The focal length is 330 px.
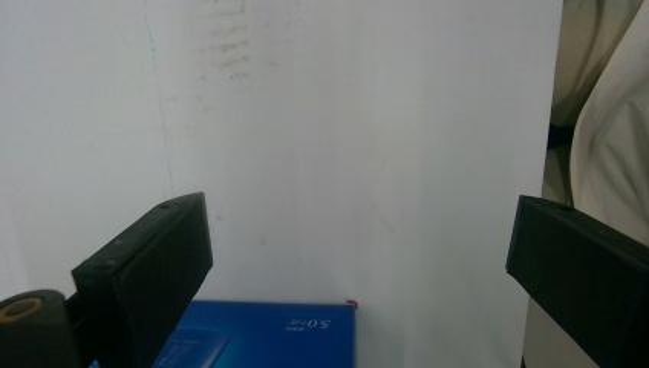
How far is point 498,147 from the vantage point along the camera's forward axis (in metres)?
0.244

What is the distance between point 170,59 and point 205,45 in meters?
0.030

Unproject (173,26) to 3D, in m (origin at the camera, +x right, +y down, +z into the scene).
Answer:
(-0.114, -0.119, 0.249)

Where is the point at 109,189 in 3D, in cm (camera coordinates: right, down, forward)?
(-18.4, 0.4, 28.2)

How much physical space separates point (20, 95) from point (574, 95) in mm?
557

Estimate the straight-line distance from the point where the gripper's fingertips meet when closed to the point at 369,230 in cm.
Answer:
15.8

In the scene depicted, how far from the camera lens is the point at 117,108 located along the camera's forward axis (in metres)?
0.266

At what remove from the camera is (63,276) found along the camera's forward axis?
30.4 cm

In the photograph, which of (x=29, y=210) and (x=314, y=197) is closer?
(x=314, y=197)

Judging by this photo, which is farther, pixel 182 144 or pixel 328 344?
pixel 182 144

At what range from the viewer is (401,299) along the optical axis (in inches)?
10.85

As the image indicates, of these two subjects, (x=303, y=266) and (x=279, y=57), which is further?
(x=303, y=266)

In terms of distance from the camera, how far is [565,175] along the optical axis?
1.347ft

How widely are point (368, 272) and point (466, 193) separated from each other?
9.9cm

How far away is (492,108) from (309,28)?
144mm

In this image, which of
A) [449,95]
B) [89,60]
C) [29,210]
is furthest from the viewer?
[29,210]

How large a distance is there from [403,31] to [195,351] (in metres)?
0.274

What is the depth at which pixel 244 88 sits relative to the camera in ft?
0.831

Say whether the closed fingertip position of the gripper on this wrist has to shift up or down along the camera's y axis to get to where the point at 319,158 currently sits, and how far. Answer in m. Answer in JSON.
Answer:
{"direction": "up", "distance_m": 0.027}

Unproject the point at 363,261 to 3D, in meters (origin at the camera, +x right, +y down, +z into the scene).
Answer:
(0.032, 0.063, 0.272)

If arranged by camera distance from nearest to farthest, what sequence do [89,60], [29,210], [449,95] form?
[449,95] < [89,60] < [29,210]

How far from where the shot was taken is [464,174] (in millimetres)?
250

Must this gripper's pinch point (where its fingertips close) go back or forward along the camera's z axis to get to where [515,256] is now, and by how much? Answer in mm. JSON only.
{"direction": "back", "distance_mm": 20}

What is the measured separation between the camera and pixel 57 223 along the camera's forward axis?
0.294 metres

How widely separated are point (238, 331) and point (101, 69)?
0.233 m

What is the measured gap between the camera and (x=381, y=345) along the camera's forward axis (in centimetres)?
28.6

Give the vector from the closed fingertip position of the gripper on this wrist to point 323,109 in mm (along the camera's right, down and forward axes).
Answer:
(-10, -64, 137)
